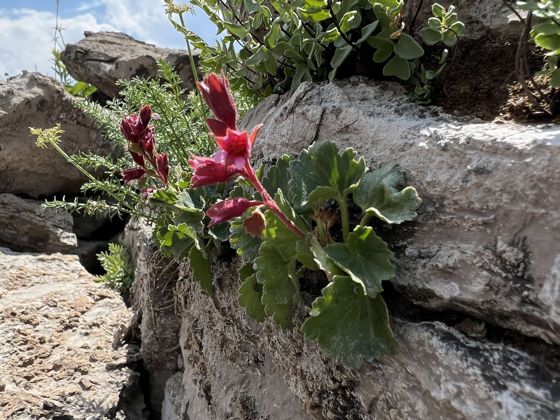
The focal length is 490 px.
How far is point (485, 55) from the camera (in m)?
0.337
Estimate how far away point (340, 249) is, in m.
0.262
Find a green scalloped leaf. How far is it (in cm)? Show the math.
Pixel: (277, 270)
Endpoints: (271, 212), (282, 327)
Span in the image = √((282 − 271)² + (327 − 212)²) = 116 px
True span ≈ 6.7 cm
Distance = focal length × true span / span in the image = 490 × 6.7 / 116 = 28.3 cm
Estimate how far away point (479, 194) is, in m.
0.252
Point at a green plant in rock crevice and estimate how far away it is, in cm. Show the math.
Pixel: (301, 242)
Endpoints: (203, 85), (393, 352)
Span in the image = √((393 − 203)² + (352 − 85)²) = 328 px
True span ≈ 17.8 cm
Distance = focal length × true span / span in the image = 490 × 17.8 / 328 = 26.6 cm
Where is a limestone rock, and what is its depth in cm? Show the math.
Pixel: (121, 60)
Endpoints: (61, 57), (197, 62)
Span in the image = √((197 − 61)² + (62 − 57)²) = 136 px
True span ≈ 26.8 cm
Distance = focal length × true span / span in the image = 490 × 26.8 / 136 = 96.6 cm
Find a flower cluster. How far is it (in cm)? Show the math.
Pixel: (231, 160)
Endpoints: (207, 76), (252, 235)
Span in the image = √((252 − 207)² + (235 − 76)²) = 165 px
True span ≈ 8.6 cm
Distance = focal length × true span / span in the image = 490 × 8.6 / 165 = 25.5 cm
